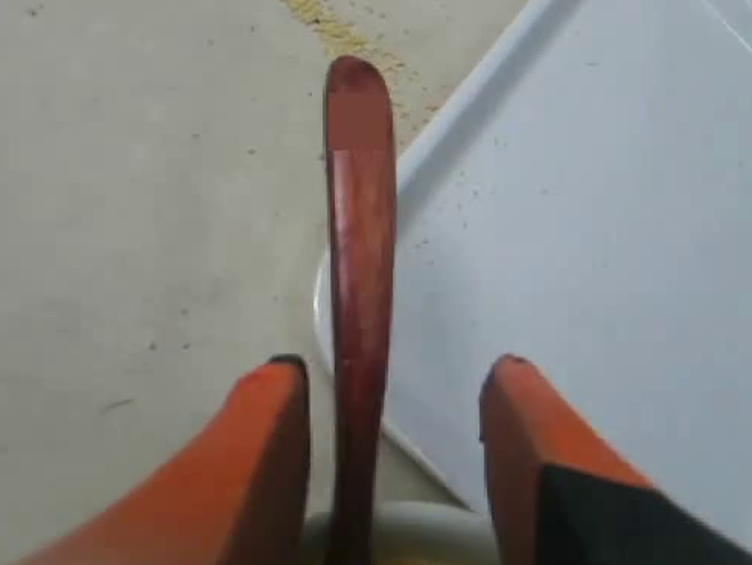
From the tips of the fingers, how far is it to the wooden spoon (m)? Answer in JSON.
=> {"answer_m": 0.02}
